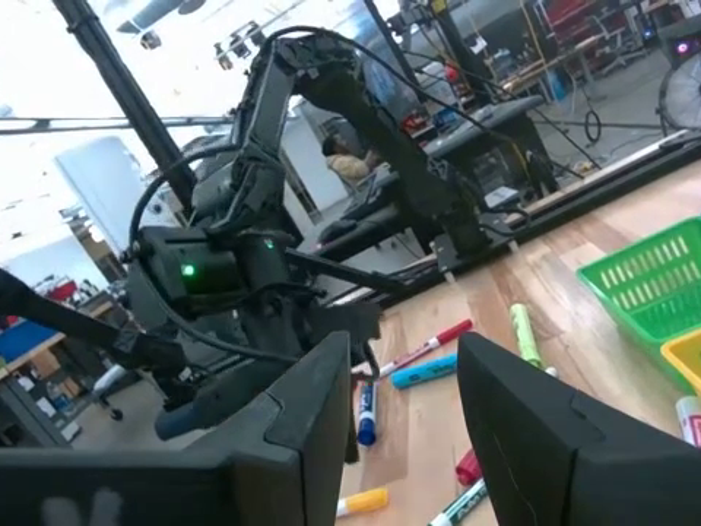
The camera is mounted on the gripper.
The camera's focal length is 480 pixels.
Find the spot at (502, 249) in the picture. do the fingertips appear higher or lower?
Lower

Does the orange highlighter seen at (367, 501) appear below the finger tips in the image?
Yes

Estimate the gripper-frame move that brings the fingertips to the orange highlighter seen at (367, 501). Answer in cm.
Left by 0.4cm / down by 25.2cm / forward by 19.2cm

